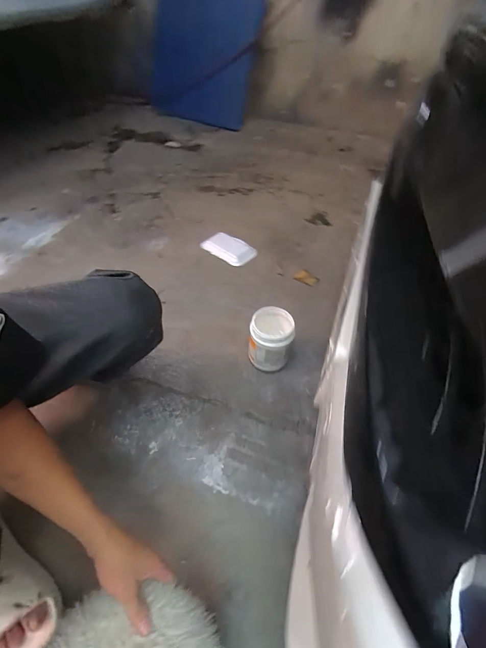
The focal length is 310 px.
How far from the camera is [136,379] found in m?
0.728

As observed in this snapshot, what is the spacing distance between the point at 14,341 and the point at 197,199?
956 mm

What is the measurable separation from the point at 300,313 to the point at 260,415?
0.306 meters

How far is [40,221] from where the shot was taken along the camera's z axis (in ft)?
3.586

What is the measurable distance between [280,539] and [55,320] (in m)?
0.506

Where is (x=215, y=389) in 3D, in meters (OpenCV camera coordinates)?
(-0.064, 0.152, 0.729)

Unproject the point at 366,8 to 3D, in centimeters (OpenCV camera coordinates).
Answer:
(59.5, -151.6, 150.3)

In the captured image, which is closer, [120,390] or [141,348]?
[141,348]

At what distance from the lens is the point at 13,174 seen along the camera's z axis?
114.7 cm

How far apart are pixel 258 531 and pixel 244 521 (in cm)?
2.9

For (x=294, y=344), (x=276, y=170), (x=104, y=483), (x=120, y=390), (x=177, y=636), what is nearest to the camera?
(x=177, y=636)

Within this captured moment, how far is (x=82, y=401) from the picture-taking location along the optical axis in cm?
69.5

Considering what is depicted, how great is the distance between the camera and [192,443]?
655 millimetres

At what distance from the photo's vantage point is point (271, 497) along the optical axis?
59.0cm

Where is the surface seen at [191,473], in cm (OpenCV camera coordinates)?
(-10.2, 29.5, 61.8)

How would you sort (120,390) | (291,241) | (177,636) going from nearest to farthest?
(177,636) < (120,390) < (291,241)

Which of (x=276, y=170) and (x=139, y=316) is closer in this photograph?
(x=139, y=316)

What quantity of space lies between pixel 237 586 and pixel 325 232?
0.992 meters

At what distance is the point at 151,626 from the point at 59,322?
1.278 ft

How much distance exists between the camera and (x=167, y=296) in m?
0.901

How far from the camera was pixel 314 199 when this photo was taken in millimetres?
1210

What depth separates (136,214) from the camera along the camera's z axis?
1176mm

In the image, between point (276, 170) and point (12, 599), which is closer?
point (12, 599)
